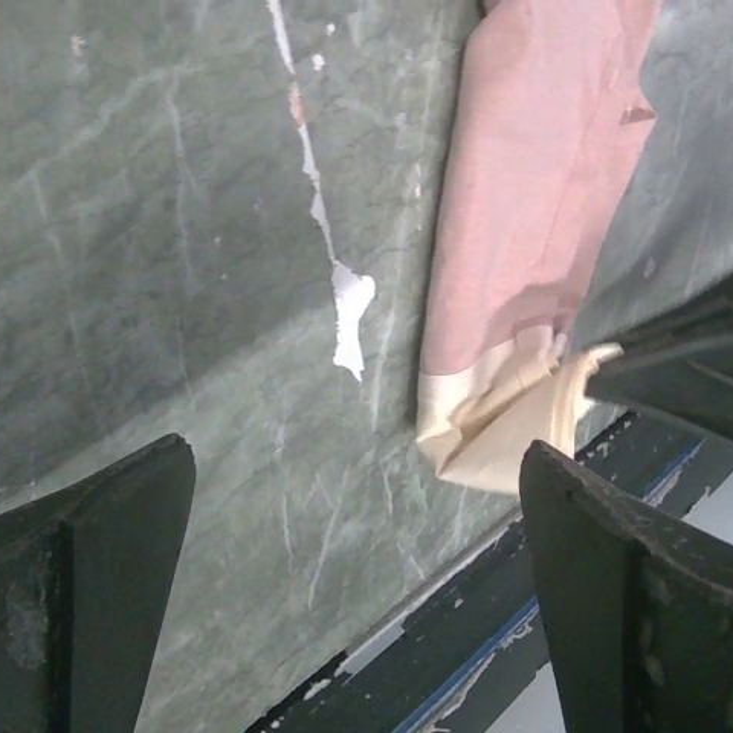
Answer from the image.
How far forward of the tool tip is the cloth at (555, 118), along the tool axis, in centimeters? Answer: 12.1 cm
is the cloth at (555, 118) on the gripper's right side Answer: Yes
